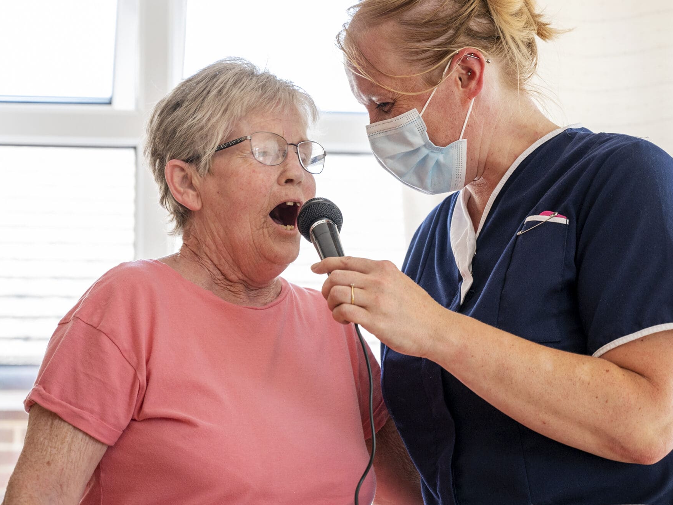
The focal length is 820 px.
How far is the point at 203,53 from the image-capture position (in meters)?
2.88

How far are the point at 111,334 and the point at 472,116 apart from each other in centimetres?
69

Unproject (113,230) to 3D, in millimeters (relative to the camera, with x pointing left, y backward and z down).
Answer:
(735, -2746, -74)

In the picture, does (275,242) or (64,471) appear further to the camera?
(275,242)

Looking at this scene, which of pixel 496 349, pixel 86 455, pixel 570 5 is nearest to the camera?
pixel 496 349

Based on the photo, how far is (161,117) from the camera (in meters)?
1.62

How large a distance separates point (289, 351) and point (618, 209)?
679 mm

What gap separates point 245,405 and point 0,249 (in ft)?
5.36

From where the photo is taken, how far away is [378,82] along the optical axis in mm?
1409

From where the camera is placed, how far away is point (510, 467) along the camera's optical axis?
1.23m

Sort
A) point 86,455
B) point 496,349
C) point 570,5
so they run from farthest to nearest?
1. point 570,5
2. point 86,455
3. point 496,349

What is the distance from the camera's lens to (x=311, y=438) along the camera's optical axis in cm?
146

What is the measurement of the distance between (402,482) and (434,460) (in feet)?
1.17

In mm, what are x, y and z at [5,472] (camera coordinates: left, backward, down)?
(1041, -2645, 690)

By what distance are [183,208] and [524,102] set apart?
684 mm

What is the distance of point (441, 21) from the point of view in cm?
136

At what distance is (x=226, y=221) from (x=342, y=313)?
514mm

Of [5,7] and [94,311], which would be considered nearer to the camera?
[94,311]

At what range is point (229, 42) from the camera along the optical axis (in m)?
2.90

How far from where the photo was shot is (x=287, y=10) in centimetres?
291

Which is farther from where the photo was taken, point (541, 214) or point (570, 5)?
point (570, 5)

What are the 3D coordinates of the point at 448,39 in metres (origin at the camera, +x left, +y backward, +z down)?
(-0.19, -1.36, -0.35)

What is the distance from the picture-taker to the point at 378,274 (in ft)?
3.66
